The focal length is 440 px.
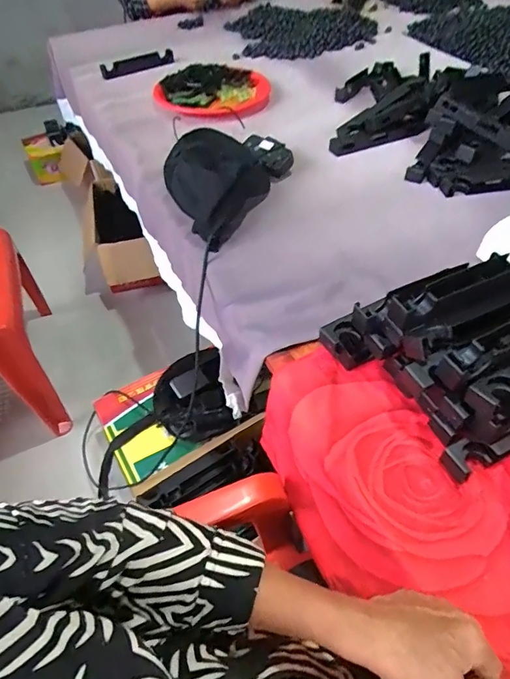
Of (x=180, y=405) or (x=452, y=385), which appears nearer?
(x=452, y=385)

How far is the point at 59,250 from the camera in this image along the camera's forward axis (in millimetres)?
1321

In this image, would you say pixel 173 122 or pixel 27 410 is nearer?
pixel 173 122

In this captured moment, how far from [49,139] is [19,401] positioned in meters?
1.349

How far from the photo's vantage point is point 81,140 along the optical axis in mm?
1753

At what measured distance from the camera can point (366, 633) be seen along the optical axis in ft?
0.941

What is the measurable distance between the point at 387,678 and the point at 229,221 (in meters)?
0.564

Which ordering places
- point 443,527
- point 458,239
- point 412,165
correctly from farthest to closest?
point 412,165, point 458,239, point 443,527

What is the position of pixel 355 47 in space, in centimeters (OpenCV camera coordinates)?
(28.0, -81.2, 122.7)

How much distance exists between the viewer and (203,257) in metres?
0.645

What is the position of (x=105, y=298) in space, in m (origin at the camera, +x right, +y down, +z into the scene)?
(-0.491, -0.134, 1.455)

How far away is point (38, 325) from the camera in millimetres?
1492

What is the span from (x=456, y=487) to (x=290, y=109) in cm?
85.8

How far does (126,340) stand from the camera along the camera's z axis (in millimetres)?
1606

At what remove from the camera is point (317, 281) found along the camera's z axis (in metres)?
0.608

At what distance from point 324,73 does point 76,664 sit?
1.326 meters

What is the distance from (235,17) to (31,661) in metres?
1.726

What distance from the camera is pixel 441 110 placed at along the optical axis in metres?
0.781

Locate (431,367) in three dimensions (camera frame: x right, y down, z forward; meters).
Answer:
(0.169, 0.027, 0.424)

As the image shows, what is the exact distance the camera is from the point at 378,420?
0.468 meters

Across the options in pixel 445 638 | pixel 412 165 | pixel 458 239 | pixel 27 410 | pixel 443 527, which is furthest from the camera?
pixel 27 410

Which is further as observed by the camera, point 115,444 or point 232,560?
point 115,444

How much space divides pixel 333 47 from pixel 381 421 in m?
1.164
